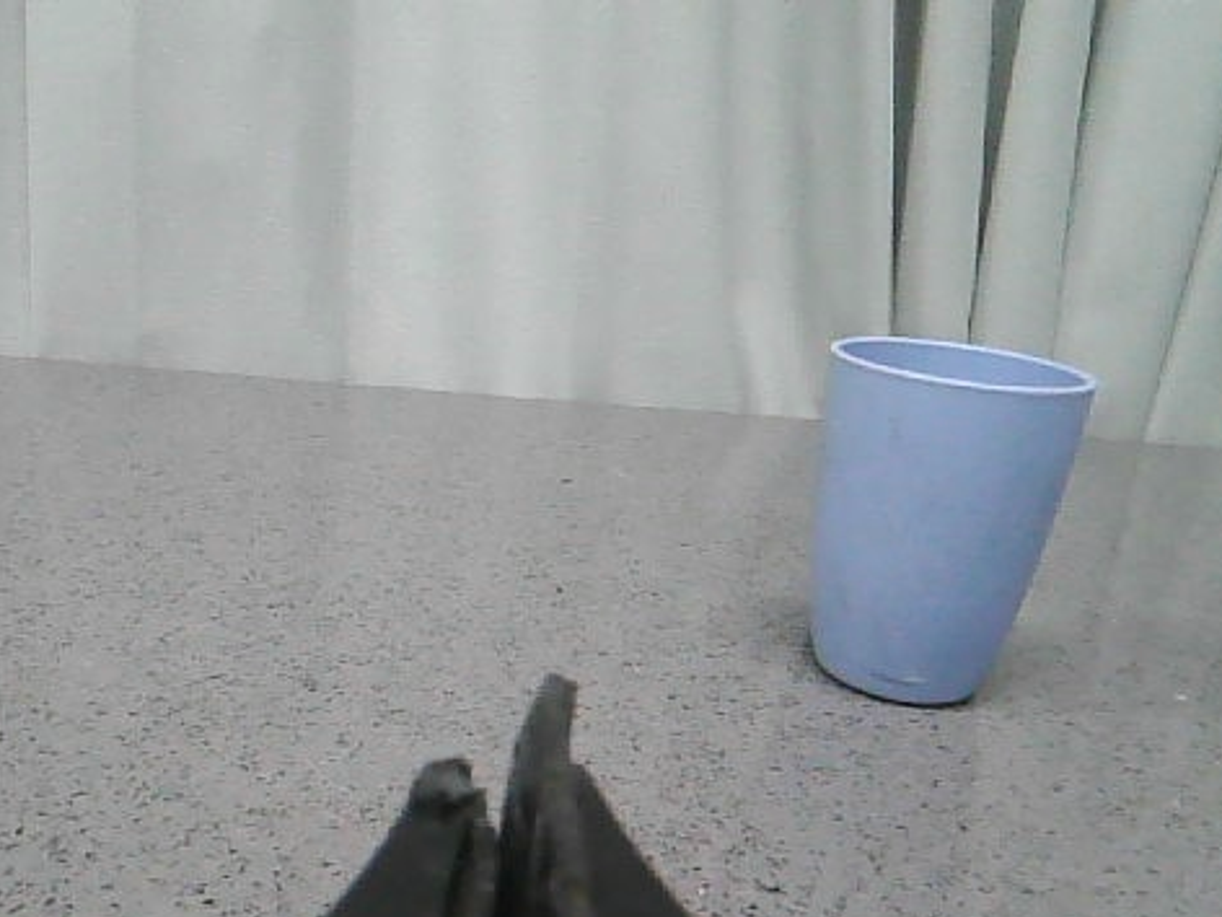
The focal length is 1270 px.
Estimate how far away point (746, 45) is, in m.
0.726
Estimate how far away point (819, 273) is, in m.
0.779
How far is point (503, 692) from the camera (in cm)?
38.9
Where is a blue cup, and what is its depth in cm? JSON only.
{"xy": [946, 514], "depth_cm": 37.3}
